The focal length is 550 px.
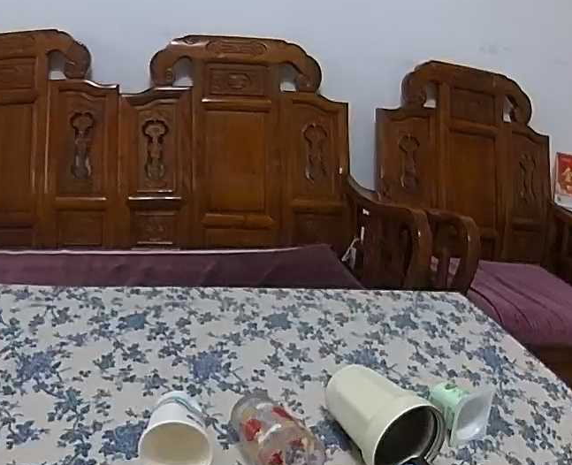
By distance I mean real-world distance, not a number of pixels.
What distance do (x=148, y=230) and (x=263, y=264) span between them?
36.7 cm

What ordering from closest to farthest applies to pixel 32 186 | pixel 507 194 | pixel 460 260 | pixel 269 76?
1. pixel 460 260
2. pixel 32 186
3. pixel 269 76
4. pixel 507 194

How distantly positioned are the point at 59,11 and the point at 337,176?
1011 mm

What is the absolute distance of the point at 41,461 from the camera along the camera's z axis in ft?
1.557

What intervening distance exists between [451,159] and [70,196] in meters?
1.238

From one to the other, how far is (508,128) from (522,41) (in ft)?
1.140

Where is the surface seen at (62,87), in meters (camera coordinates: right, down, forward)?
(-0.658, -0.464, 1.521)

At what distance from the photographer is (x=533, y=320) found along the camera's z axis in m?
1.246

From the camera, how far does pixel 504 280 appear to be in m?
1.530

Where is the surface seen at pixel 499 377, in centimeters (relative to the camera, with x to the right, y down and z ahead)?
(33.7, 20.6, 77.2)

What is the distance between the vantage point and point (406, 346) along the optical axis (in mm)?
838

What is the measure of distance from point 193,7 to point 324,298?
1.071 meters

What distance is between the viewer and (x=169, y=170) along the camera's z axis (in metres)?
1.598

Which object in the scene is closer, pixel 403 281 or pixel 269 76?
pixel 403 281

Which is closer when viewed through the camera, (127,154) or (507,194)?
(127,154)

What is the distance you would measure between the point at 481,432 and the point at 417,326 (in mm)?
317

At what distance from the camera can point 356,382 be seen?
1.896 feet

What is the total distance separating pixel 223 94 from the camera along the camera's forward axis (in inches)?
64.09

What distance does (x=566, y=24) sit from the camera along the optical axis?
1.833 m

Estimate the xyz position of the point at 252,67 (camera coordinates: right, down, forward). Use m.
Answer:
(-0.088, -0.513, 1.638)

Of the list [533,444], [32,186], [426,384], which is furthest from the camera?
[32,186]

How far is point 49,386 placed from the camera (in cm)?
60.9

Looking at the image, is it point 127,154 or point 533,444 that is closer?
point 533,444
